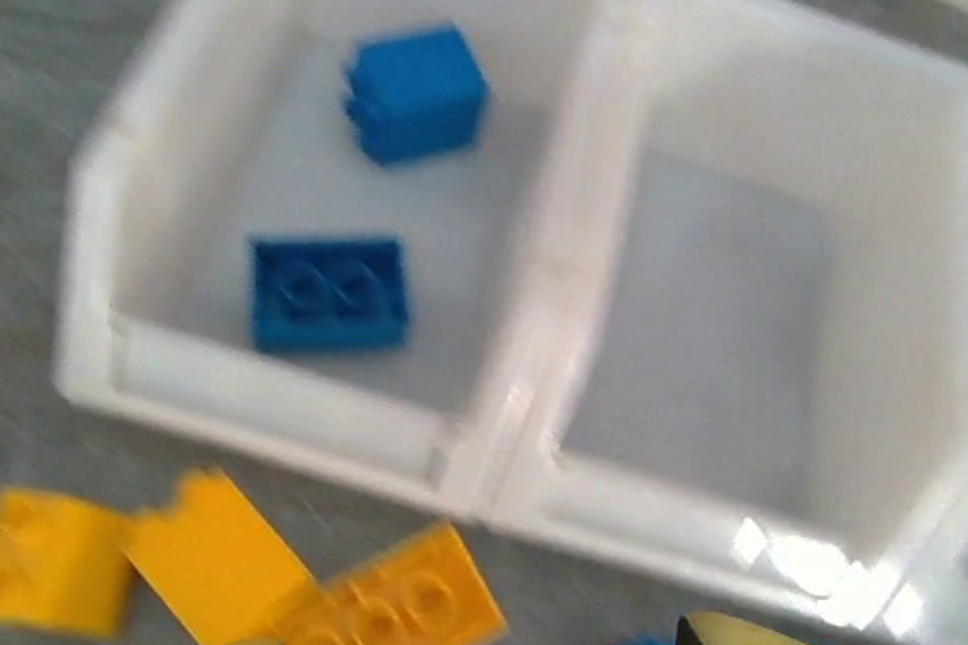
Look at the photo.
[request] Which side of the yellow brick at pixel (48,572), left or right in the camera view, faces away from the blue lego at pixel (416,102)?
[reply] left
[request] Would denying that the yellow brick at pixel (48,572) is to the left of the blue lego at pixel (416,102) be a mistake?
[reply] yes
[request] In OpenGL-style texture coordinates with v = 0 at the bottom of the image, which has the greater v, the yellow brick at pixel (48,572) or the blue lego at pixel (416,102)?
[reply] the blue lego
